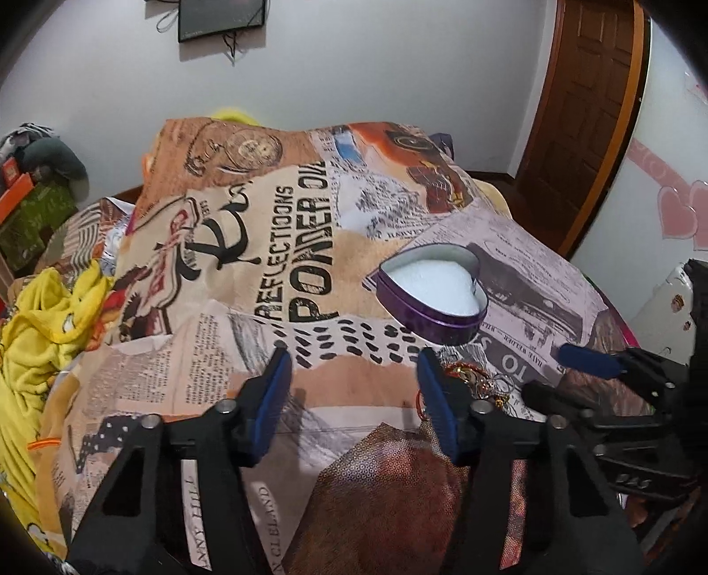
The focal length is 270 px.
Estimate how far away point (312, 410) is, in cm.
14.0
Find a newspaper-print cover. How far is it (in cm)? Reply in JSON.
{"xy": [288, 247], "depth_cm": 28.1}
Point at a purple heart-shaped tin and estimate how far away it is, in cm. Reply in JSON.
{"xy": [424, 319], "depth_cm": 20.8}
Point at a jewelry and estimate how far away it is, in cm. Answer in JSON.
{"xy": [479, 376], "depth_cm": 19.0}
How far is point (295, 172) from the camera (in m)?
0.358
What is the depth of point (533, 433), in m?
0.062
